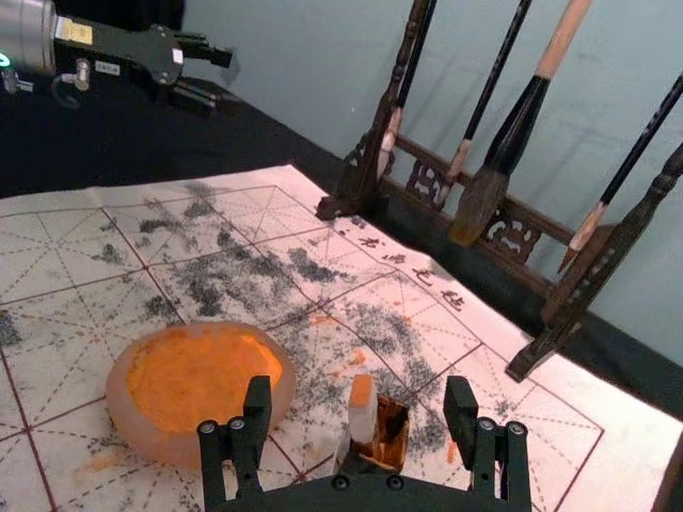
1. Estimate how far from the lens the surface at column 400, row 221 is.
502 millimetres or so.
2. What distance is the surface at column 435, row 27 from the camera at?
Somewhere near 495 millimetres.
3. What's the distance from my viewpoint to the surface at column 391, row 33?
Maybe 540 millimetres.
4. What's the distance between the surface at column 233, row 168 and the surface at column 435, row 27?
Best guess: 296 millimetres.
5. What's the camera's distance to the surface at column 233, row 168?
It's 521 millimetres away.
